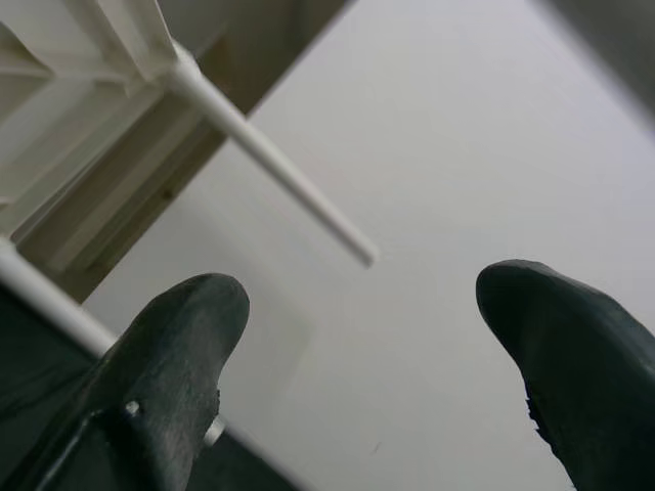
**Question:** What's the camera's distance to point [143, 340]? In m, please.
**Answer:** 0.065 m

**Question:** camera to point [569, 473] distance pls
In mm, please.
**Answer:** 75 mm

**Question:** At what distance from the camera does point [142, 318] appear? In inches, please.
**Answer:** 2.8 in

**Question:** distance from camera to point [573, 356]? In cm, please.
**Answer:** 7.2 cm

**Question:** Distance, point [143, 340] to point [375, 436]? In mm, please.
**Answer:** 585 mm

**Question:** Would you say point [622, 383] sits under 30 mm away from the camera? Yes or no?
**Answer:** No

